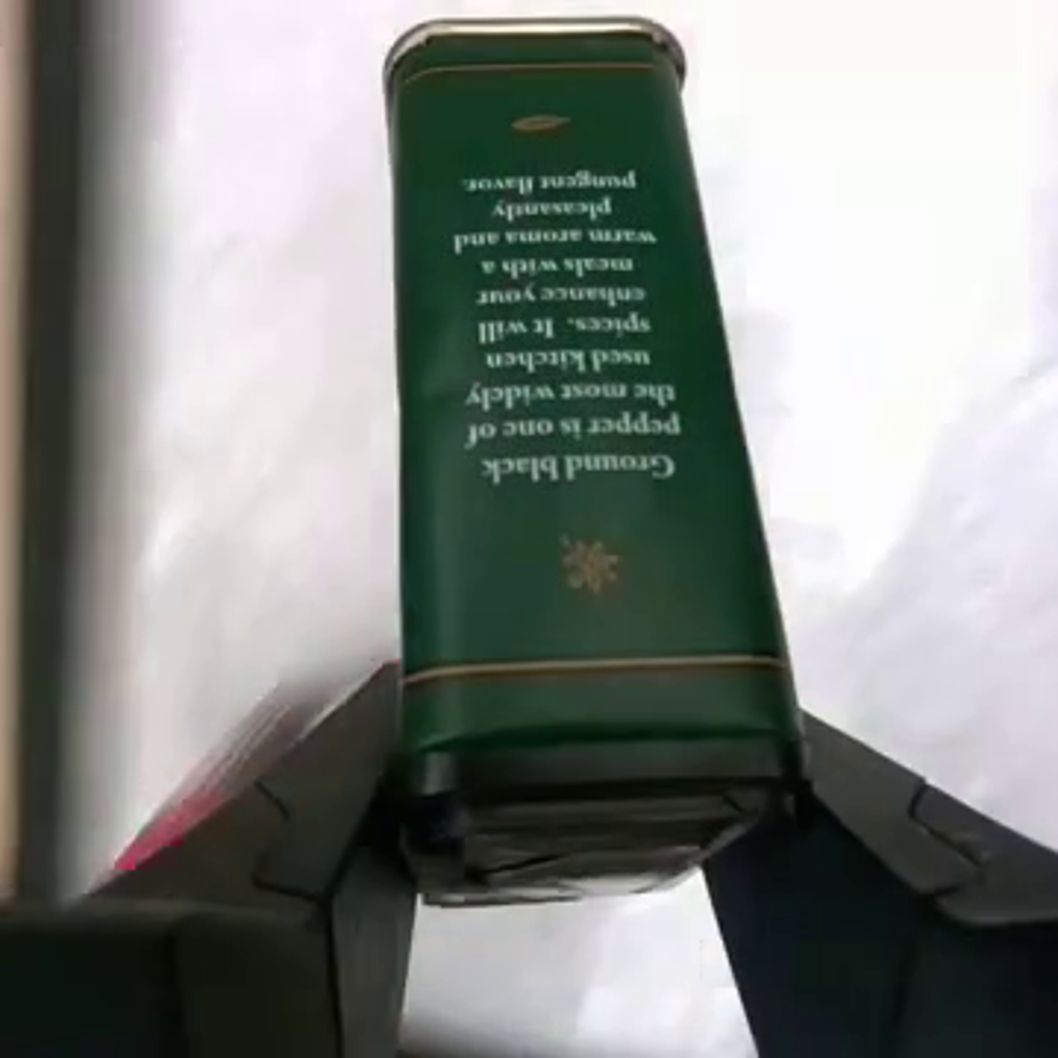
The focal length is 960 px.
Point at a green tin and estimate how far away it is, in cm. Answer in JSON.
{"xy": [598, 736], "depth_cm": 6.9}
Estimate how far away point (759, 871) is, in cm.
8.2
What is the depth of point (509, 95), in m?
0.093
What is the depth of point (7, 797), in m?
0.349
